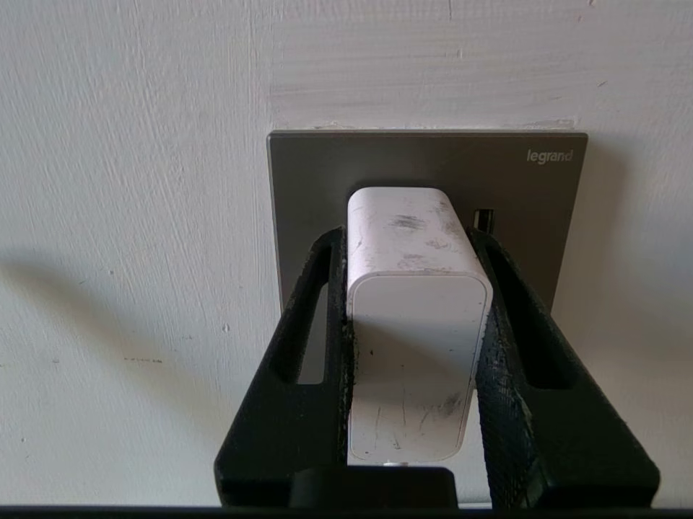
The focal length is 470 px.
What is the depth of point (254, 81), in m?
0.134
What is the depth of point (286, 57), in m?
0.132
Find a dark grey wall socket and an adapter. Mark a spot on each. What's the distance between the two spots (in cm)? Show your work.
Dark grey wall socket: pixel (424, 166), depth ~ 13.4 cm
Adapter: pixel (418, 318), depth ~ 9.6 cm
Difference in the image plane ~ 3.9 cm
Depth difference = 13.4 - 9.6 = 3.8 cm
Total distance = sqrt(difference in the image plane**2 + depth difference**2) = sqrt(3.9**2 + 3.8**2) = 5.4 cm
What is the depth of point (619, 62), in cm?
13.6
